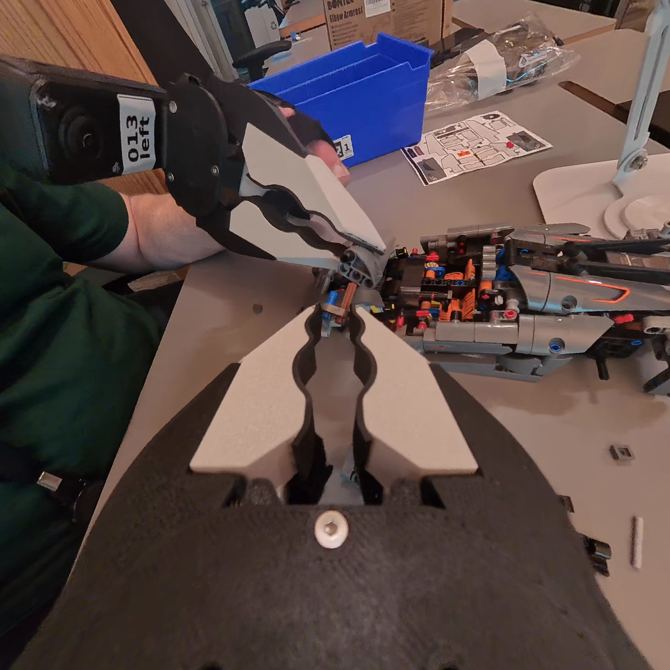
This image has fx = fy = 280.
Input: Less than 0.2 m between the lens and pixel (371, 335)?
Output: Yes
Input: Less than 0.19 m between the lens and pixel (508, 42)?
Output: No
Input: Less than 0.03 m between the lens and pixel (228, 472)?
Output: No
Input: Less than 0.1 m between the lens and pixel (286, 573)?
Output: Yes
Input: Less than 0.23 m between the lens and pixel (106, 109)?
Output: Yes
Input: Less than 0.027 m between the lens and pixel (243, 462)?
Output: No
